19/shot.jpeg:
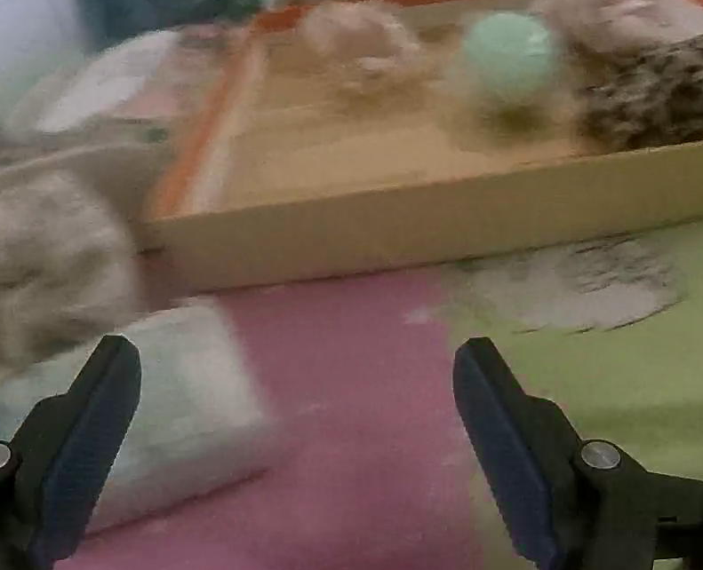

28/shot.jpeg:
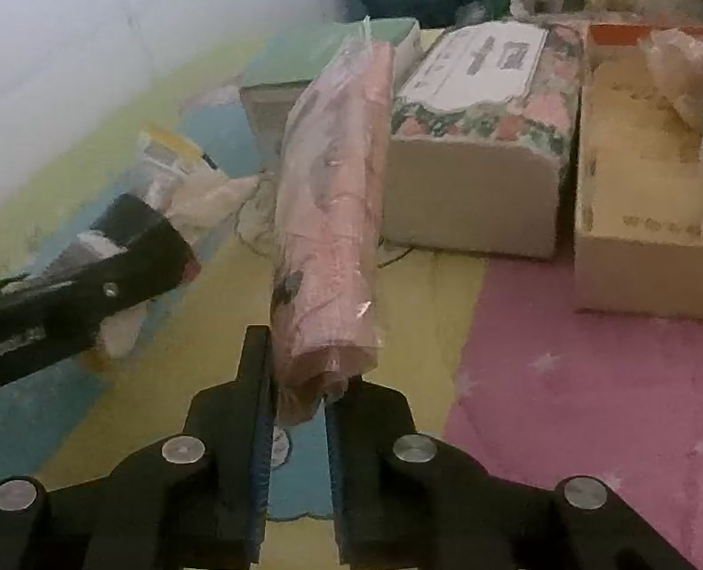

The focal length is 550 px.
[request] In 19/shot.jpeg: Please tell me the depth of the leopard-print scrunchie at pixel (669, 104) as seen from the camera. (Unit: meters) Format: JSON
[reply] {"value_m": 0.180}
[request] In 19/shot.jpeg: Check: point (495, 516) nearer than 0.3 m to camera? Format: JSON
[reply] {"value": true}
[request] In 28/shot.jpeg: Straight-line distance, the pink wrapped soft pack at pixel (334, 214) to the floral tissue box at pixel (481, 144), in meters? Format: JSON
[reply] {"value_m": 0.103}
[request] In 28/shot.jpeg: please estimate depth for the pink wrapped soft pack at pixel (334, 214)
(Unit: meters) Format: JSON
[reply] {"value_m": 0.103}
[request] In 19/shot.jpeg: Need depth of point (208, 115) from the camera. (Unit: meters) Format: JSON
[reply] {"value_m": 0.235}
